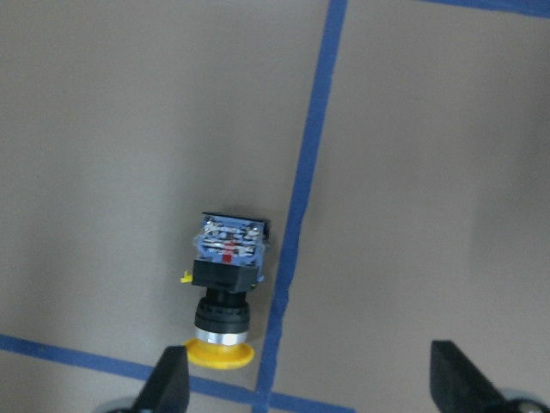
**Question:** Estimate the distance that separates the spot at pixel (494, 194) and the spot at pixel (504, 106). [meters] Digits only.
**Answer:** 0.048

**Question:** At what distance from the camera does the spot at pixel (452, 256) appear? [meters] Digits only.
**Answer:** 0.221

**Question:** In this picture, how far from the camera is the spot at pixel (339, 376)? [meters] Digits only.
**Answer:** 0.230

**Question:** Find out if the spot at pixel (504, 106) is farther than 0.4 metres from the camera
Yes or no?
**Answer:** No.

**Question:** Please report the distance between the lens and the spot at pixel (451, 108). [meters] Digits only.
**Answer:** 0.218

